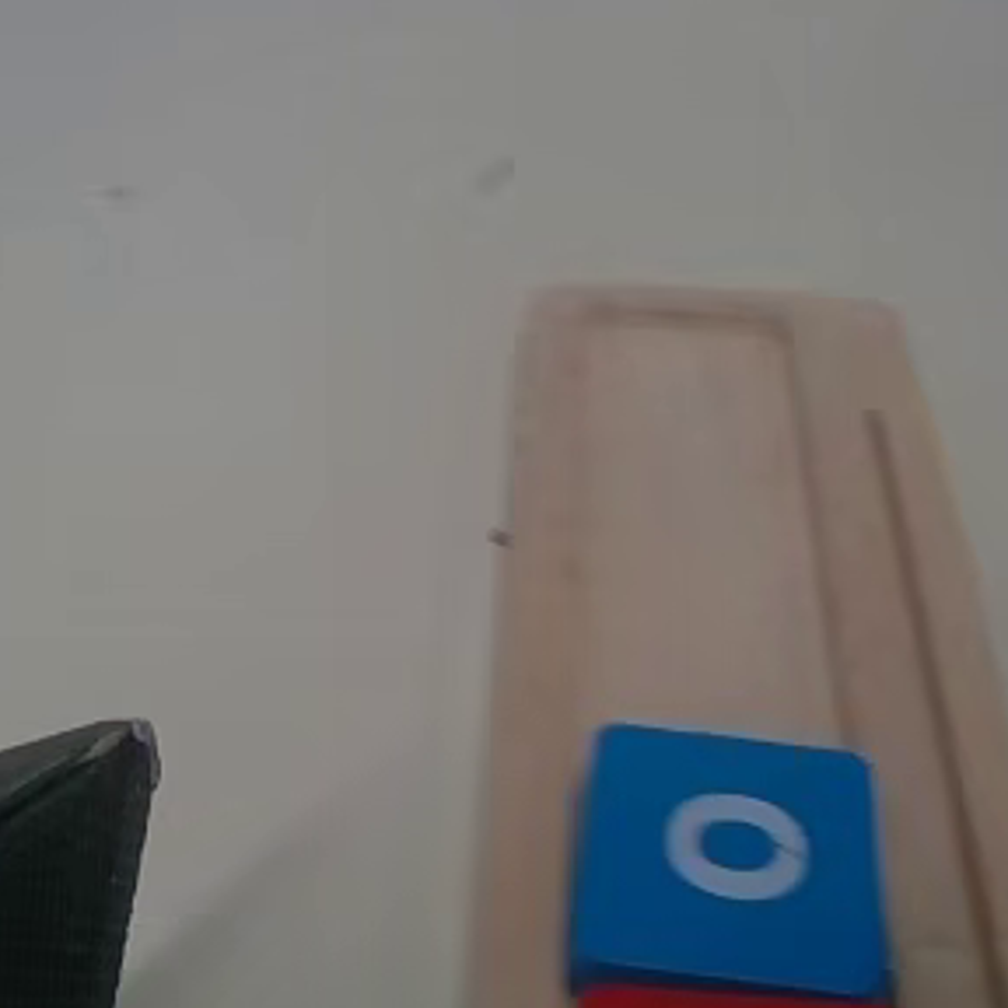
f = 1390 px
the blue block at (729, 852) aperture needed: 28mm
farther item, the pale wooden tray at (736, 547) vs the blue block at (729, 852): the pale wooden tray
